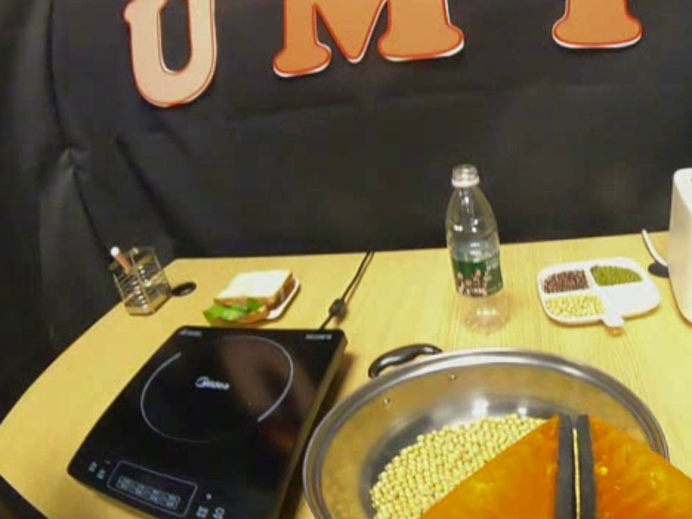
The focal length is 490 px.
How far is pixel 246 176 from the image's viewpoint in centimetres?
89.4

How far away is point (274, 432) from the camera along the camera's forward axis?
407mm

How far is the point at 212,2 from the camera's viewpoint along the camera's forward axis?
753mm

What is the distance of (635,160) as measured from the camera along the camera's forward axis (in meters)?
0.686

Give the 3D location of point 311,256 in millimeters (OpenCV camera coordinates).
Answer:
(-68, -5, 908)

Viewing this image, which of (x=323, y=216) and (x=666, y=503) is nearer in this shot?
(x=666, y=503)

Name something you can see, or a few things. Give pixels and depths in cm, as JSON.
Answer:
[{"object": "pot", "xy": [450, 417], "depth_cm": 39.9}]

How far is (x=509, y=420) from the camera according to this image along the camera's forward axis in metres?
0.379

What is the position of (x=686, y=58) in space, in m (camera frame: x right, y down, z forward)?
(0.540, -0.394, 0.571)

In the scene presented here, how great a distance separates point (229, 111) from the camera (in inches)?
33.18

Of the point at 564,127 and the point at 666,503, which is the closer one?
the point at 666,503

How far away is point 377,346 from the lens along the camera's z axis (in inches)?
23.07

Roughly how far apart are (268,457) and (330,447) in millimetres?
66

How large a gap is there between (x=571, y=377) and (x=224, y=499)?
0.321 metres

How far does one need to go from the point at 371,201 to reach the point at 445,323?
349 mm

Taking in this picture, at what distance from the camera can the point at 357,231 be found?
89.9cm

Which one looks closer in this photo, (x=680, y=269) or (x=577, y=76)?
(x=680, y=269)

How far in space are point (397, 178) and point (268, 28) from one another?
0.398 m
